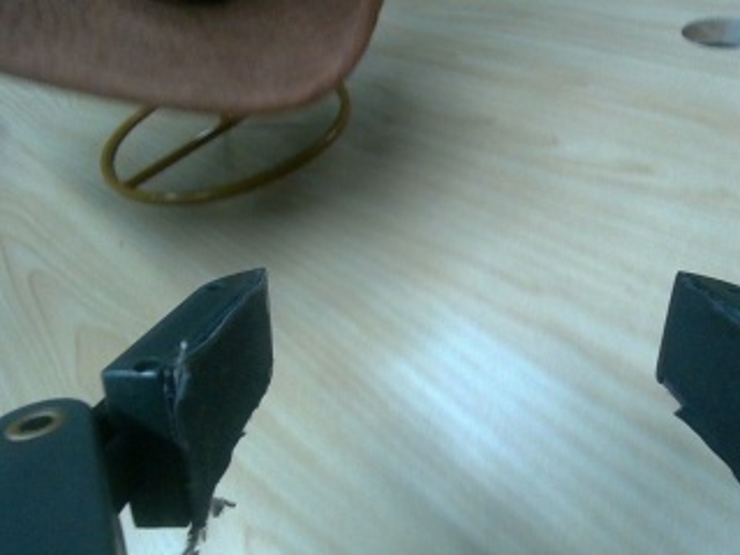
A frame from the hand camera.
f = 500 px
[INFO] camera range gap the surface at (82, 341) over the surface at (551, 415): 6 cm
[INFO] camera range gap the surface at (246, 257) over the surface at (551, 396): 8 cm
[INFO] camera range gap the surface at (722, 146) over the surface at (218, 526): 8 cm
